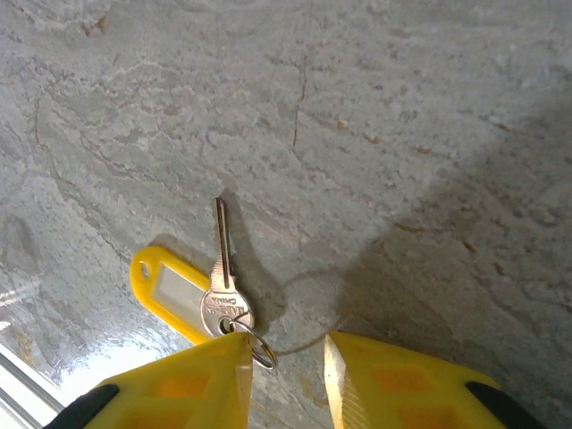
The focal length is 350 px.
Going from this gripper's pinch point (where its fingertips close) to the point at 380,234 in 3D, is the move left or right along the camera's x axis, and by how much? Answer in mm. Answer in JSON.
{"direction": "right", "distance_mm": 20}

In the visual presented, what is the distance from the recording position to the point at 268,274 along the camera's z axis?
0.316 ft

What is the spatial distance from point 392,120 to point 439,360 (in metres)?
0.052

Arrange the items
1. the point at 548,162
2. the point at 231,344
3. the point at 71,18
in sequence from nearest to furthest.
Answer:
the point at 548,162, the point at 231,344, the point at 71,18

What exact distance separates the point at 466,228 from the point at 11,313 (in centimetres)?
22.0

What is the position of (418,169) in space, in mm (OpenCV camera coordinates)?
(27, -9, 72)

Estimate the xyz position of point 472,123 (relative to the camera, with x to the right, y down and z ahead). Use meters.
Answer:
(0.035, -0.017, 0.066)

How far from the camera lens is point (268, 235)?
94 mm

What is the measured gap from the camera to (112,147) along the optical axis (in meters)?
0.116

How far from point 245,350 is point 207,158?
2.04 inches

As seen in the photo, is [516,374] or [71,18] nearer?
[516,374]

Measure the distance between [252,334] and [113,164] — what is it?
0.073m

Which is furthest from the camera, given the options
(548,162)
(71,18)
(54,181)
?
(54,181)

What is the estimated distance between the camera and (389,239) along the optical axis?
78 mm

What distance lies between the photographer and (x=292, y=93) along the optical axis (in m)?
0.082

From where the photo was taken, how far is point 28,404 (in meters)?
0.202

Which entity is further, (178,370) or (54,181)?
(54,181)

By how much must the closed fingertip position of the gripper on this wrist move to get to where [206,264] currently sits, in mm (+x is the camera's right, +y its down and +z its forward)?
(-26, -20, 14)

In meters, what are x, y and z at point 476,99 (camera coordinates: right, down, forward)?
(0.035, -0.022, 0.065)

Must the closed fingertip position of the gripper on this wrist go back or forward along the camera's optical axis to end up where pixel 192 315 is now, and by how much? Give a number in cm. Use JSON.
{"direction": "forward", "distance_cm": 1.9}

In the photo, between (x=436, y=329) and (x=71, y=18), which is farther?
(x=71, y=18)

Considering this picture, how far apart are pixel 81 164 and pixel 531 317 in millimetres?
141

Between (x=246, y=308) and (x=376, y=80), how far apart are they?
0.068 meters

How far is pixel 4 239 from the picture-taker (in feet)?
0.554

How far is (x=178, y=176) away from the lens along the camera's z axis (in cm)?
10.5

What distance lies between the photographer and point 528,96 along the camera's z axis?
6.1 centimetres

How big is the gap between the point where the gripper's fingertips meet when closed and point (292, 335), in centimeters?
0.4
